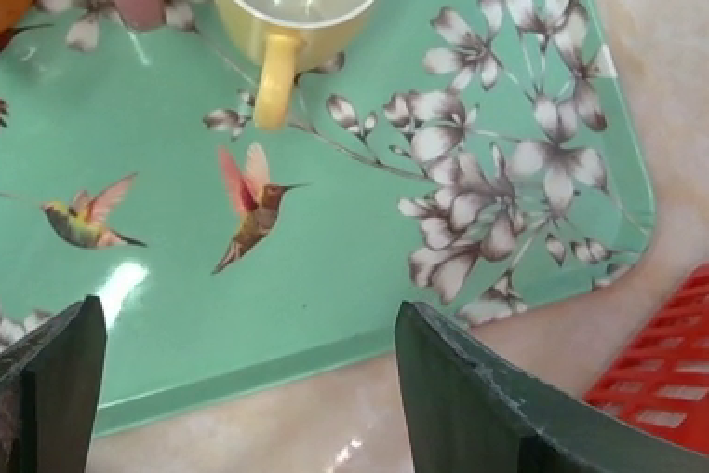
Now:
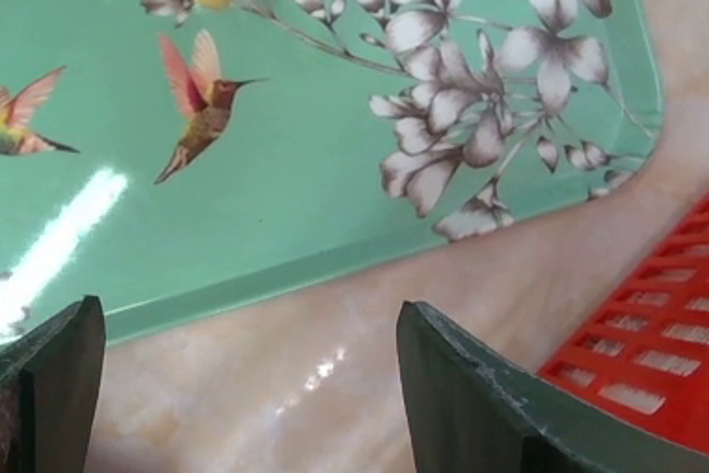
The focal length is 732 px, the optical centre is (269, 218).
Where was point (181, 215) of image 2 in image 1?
[233, 301]
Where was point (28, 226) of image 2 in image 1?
hidden
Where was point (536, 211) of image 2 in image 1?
[546, 300]
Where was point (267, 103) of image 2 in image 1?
[308, 205]
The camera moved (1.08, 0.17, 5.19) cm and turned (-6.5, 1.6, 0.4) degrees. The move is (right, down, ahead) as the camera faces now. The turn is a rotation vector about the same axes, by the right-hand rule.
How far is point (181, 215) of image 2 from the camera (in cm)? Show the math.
Same point in image 1: (233, 301)
Lens distortion: small
Without the rotation = (233, 301) rotated by (6.5, -1.6, -0.4) degrees = (213, 218)
Shift in x = 213 - 181 = 32 px
Pixels from centre = 213 - 269 = -56 px
Depth = (focal length * move right - pixels from centre * move ahead) / shift = (732 * 1.08 - (-56) * 5.19) / 32 = (790.56 - (-290.64)) / 32 = 1081.2 / 32 = 33.8 cm
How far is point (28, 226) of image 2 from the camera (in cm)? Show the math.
Same point in image 1: hidden, so can't triangulate
Depth: about 33.4 cm
